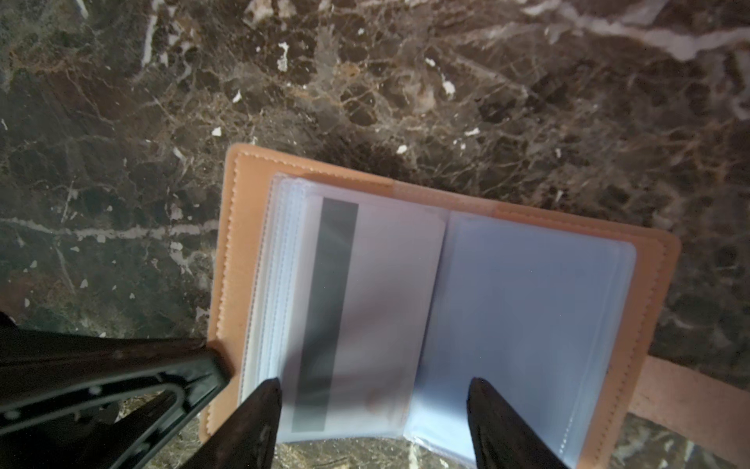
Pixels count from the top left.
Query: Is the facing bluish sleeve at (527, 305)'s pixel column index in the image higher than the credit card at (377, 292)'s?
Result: yes
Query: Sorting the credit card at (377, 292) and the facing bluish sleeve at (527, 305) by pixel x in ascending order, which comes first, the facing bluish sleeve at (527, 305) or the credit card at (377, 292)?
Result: the credit card
